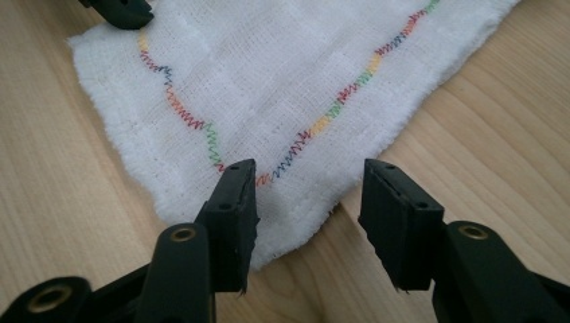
> Could you work out the distance between point [535, 47] and point [305, 72] in m? Format: JSON
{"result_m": 0.135}
> When you look at this photo, can you tell me which of the two, point [420, 123] or point [133, 221], is positioned farther away from the camera that took it? Format: JSON
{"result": "point [420, 123]"}
> i need the depth for point [374, 42]
Measure in m. Format: JSON
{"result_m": 0.138}
> What's the extra depth of point [535, 47] beyond point [305, 72] in m? Format: JSON
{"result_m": 0.035}
> I'm wondering how far point [62, 81] is from point [420, 123]. Measure in m. Format: JSON
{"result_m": 0.163}
> Please estimate how far point [133, 221] lies from point [41, 198]. Measure in m. Format: JSON
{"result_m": 0.037}
> What distance is point [41, 198] from the camera at in m? Format: JSON
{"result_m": 0.110}
> What's the depth of point [62, 81] in this frame in m? Format: JSON
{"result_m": 0.130}
